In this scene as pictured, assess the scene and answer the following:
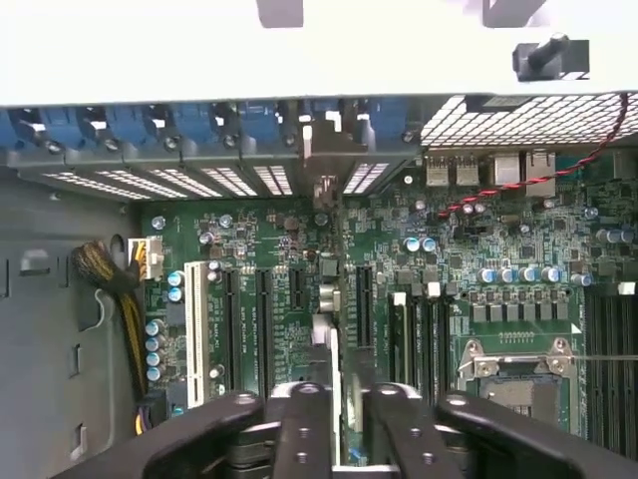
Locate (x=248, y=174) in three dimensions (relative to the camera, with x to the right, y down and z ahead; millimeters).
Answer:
(-29, -29, 164)

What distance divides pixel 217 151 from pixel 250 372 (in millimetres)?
154

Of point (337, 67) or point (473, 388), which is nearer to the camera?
point (337, 67)

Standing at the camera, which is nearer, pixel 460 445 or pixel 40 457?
pixel 460 445

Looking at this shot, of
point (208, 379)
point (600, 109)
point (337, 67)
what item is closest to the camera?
point (337, 67)

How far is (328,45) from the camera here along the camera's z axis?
0.308ft

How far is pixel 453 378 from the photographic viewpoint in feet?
0.797

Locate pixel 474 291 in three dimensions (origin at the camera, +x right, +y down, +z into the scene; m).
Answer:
(0.097, 0.030, 0.243)

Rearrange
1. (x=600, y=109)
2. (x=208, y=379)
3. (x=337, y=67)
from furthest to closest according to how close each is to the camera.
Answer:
(x=208, y=379), (x=600, y=109), (x=337, y=67)

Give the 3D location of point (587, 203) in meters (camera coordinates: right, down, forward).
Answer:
(0.171, -0.026, 0.247)

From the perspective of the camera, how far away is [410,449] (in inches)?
3.10

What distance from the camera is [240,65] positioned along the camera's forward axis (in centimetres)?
9.4

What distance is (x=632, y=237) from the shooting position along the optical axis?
24.4cm

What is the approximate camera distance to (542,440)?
3.27 inches

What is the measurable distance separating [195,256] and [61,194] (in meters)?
0.084

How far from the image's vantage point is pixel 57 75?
93 millimetres

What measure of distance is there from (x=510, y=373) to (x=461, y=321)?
0.147 feet

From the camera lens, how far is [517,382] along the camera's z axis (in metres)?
0.242

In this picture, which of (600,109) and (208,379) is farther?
(208,379)

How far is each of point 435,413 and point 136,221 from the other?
0.688 feet

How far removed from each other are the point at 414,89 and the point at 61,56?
85mm

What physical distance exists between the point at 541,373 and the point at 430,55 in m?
0.225

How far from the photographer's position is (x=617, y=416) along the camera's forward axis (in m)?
0.243
